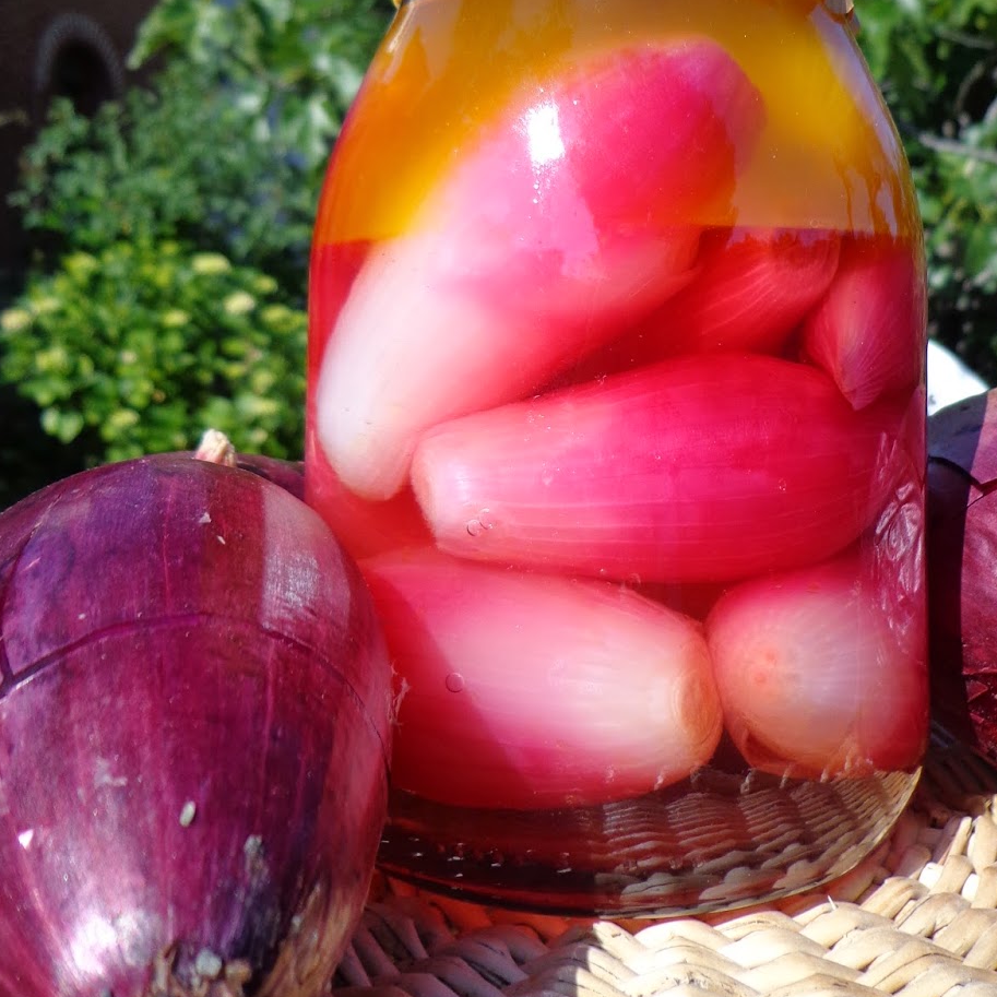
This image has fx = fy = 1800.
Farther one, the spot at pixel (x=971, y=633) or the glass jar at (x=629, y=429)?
spot at pixel (x=971, y=633)
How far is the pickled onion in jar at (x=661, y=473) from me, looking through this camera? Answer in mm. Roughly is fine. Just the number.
231
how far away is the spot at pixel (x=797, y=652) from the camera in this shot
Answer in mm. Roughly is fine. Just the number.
237
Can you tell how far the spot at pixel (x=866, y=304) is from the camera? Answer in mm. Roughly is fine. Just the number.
249
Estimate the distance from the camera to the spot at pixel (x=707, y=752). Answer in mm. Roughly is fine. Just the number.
232
